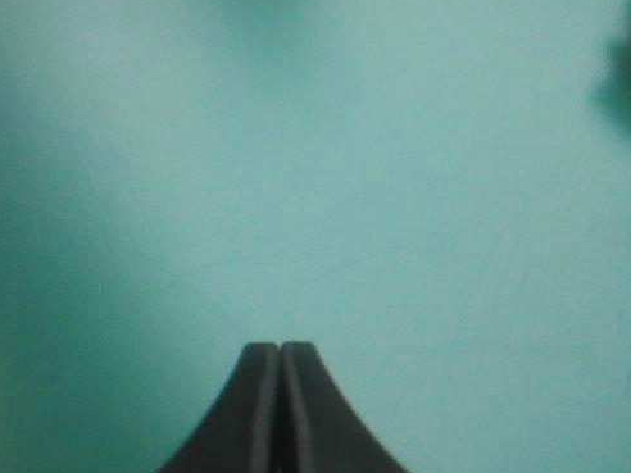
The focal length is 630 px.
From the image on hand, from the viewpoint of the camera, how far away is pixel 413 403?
0.422 meters

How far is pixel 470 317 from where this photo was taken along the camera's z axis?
0.446 metres

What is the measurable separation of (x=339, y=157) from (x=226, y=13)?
6.65 inches

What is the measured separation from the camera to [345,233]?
465 millimetres

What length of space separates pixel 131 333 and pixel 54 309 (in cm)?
5.8

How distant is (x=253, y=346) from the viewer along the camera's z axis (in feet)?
0.372

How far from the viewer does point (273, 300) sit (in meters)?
0.444

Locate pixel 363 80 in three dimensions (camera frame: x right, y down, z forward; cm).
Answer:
(3.9, -12.8, 51.8)

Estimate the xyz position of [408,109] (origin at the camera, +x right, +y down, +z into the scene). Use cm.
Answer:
(7.4, -10.1, 50.8)

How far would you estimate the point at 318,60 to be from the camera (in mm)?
523

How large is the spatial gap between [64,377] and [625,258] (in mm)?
397

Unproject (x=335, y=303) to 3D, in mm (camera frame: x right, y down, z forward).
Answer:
(14, 47, 445)

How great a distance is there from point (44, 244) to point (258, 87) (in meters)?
0.206

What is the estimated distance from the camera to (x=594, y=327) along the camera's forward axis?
0.447 m

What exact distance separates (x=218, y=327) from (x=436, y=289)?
0.507 ft

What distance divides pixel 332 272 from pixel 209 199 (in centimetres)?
10.8

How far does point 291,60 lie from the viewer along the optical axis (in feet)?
1.715

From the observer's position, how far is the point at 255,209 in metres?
0.470
